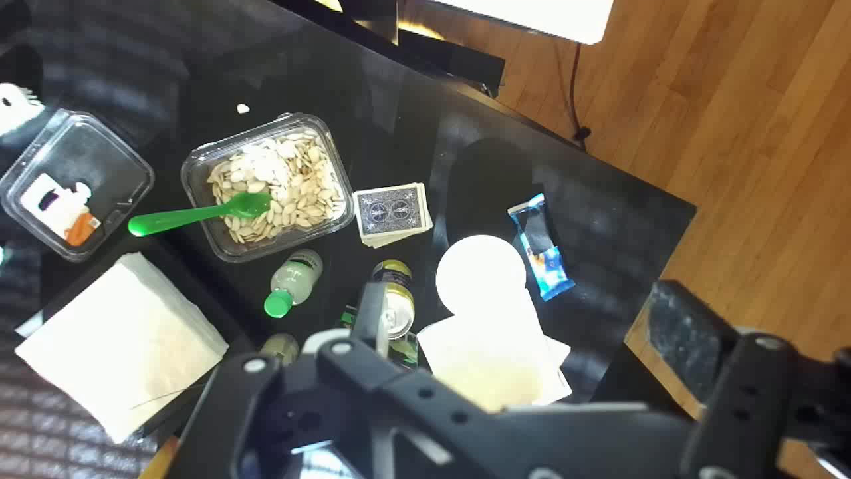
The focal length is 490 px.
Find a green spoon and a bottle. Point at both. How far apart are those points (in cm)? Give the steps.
Green spoon: pixel (246, 205), depth ≈ 59.5 cm
Bottle: pixel (296, 275), depth ≈ 55.7 cm
Gap in the image plane ≈ 10.9 cm
Depth gap = 59.5 - 55.7 = 3.8 cm
Straight-line distance = sqrt(gap in the image plane^2 + depth gap^2) = sqrt(10.9^2 + 3.8^2) = 11.5 cm
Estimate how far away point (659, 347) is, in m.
0.154
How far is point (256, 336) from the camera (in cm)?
67.2
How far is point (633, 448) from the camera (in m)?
0.086
